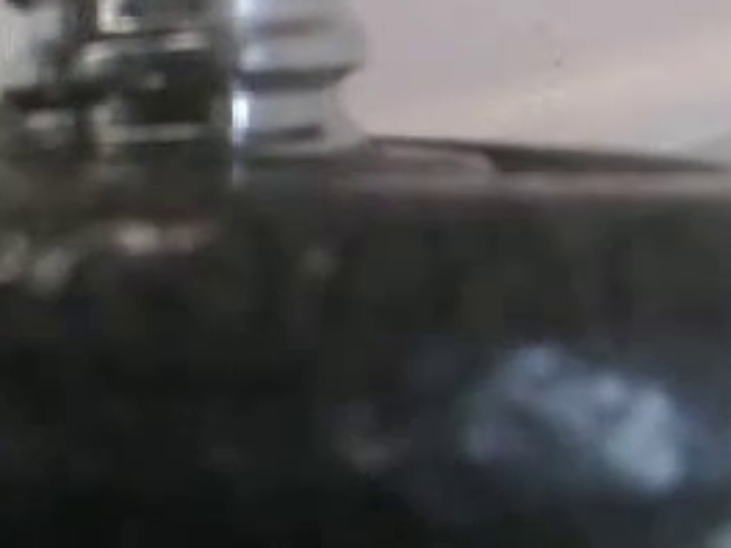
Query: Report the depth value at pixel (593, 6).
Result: 23.2 cm
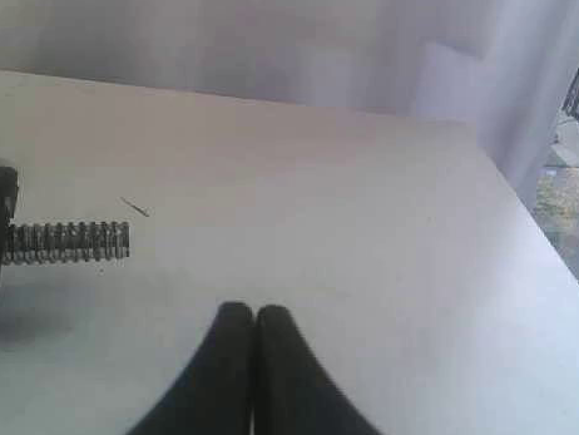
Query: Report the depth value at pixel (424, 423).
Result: 35.1 cm
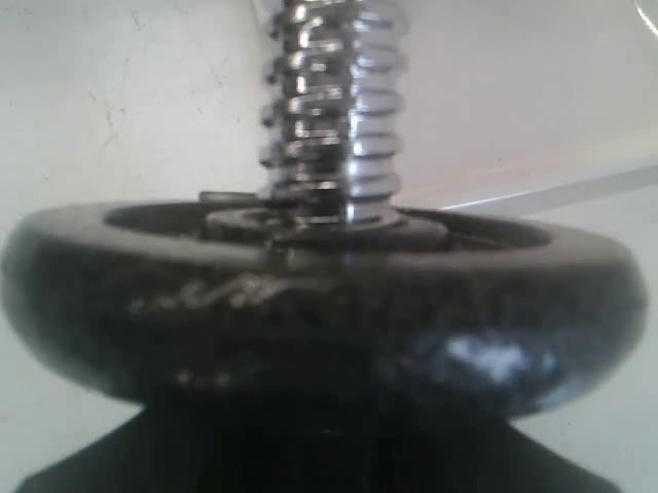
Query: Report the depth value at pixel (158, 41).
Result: 22.4 cm
